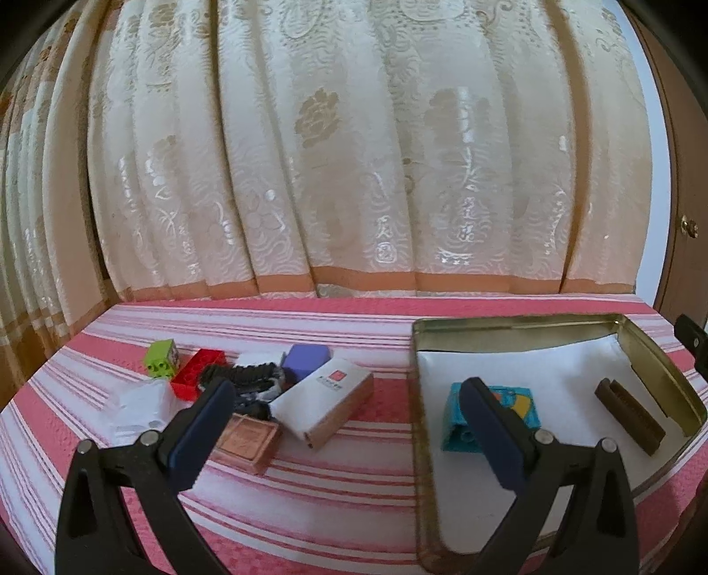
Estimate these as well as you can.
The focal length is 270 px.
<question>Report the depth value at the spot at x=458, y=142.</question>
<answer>roughly 28.8 cm</answer>
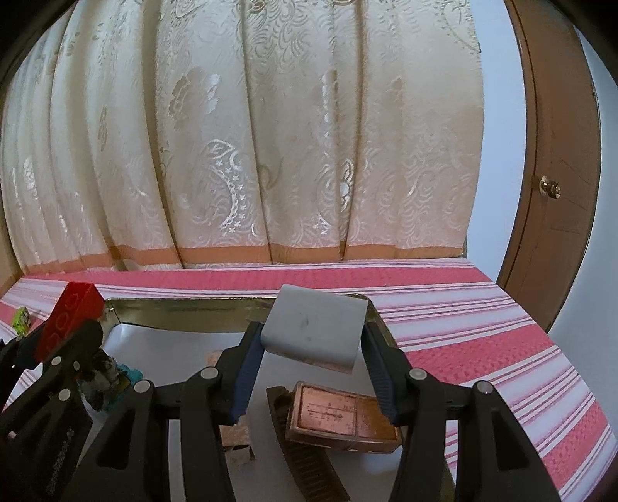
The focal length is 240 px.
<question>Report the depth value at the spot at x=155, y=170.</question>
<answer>roughly 28.2 cm</answer>
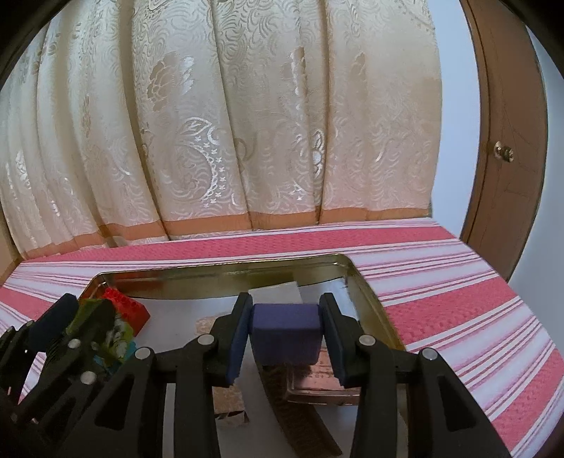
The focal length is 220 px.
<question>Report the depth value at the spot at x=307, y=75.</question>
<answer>roughly 23.5 cm</answer>
